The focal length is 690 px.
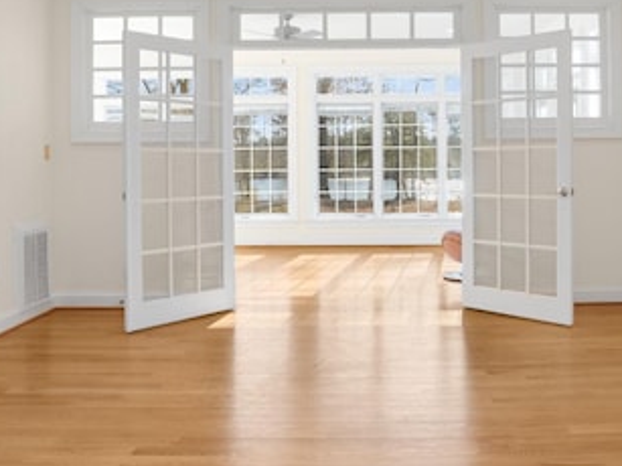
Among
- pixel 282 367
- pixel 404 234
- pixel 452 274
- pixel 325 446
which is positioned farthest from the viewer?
pixel 404 234

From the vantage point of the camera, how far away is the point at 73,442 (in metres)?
2.99

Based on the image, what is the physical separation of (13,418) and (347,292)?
3.25 m

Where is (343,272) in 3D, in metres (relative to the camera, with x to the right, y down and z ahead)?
(0.35, 0.39, 7.20)

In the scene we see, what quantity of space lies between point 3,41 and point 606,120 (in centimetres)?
450

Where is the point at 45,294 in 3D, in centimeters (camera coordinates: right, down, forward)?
(-202, 45, 553)

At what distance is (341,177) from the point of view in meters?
9.34

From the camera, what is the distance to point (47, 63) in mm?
5435

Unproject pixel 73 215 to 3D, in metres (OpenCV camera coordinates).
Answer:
(-1.85, -0.15, 5.58)

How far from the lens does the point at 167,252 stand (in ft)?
16.4

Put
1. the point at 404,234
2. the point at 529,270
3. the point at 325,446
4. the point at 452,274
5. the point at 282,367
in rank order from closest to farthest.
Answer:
the point at 325,446, the point at 282,367, the point at 529,270, the point at 452,274, the point at 404,234

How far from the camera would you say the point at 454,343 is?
14.1ft

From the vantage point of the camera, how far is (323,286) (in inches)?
252

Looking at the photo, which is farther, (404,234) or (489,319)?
(404,234)

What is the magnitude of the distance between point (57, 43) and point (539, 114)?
3775mm

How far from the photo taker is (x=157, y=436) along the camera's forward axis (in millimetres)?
3021

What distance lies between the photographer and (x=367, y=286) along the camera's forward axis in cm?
635

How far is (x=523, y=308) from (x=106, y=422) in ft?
9.76

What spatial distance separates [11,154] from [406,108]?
5539mm

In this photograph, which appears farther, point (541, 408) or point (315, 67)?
point (315, 67)

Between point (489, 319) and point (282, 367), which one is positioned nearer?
point (282, 367)

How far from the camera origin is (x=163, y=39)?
4856 millimetres

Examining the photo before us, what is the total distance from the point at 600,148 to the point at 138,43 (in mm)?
3574
